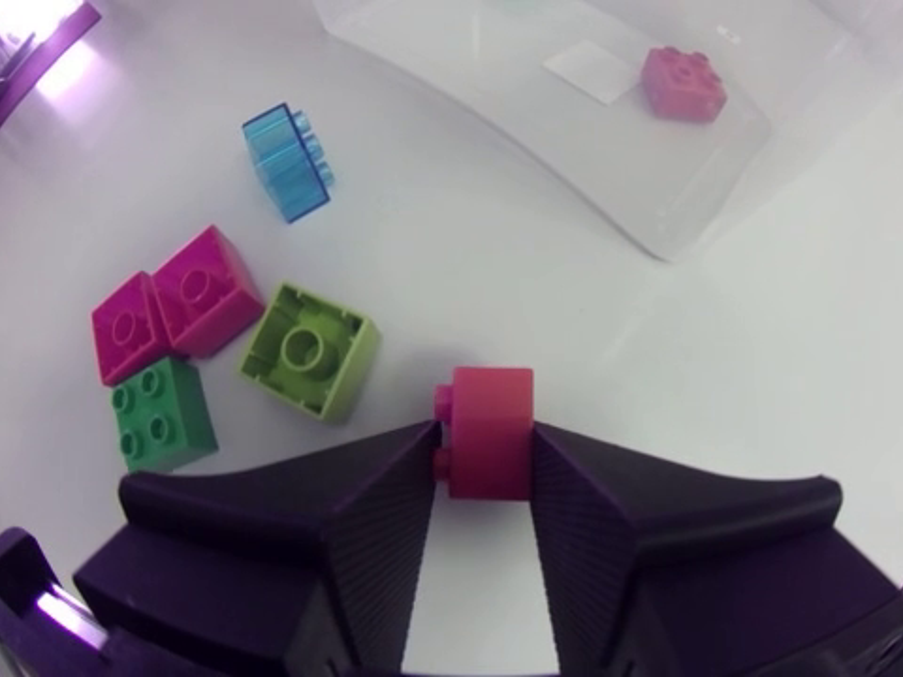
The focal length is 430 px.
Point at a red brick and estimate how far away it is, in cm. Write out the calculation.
Location: (490, 429)
Edge pixels: (483, 367), (483, 499)
Apparent size = 499 - 367 = 132 px
Physical size ≈ 3.2 cm
Distance from the camera = focal length * physical size / apparent size = 430 * 3.2 / 132 = 10.4 cm
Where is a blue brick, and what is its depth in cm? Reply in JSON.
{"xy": [292, 155], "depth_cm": 12.5}
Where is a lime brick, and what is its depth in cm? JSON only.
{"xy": [307, 352], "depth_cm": 11.8}
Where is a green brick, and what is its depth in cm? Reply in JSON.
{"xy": [155, 409], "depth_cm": 10.6}
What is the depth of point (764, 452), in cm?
12.6
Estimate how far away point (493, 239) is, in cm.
14.9
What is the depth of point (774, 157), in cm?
17.3
